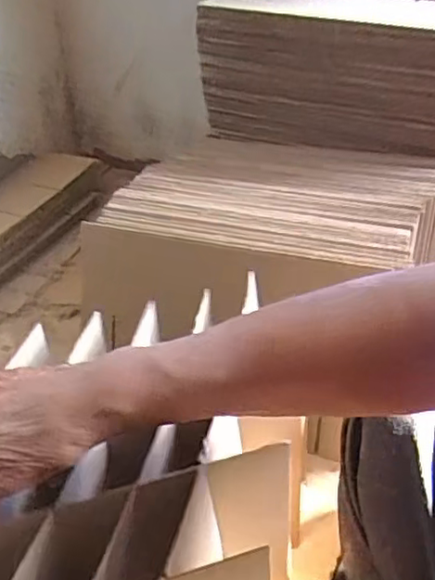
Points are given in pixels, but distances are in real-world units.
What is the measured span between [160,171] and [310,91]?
22.5 cm

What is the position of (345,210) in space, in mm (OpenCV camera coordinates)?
(143, -89, 705)

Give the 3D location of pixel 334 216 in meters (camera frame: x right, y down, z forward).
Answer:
(0.128, -0.081, 0.695)

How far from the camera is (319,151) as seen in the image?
33.19 inches

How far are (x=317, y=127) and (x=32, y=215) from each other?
504mm

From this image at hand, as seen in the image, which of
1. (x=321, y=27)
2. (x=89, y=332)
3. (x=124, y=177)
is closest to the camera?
(x=89, y=332)

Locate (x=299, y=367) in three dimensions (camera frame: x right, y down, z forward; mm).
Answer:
(42, 40, 323)

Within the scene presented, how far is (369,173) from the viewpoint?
78.0 cm

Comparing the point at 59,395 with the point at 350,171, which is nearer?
the point at 59,395

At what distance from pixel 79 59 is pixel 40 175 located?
0.825 feet

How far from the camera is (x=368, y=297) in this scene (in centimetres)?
32.5

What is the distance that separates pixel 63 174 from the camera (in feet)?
3.78

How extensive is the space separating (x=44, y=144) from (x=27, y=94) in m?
0.11

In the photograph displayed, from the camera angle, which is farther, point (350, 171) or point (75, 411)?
point (350, 171)

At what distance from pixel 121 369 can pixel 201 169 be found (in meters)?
0.53

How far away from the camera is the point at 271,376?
324 mm

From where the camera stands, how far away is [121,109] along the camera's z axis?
4.169 feet

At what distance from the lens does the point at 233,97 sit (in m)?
0.89

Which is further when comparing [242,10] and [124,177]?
[124,177]

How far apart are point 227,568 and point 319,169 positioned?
1.861 ft

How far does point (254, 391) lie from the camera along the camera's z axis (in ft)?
1.08

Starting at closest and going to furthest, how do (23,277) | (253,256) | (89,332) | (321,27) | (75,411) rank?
(75,411) < (89,332) < (253,256) < (321,27) < (23,277)

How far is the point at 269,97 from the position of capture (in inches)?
34.42
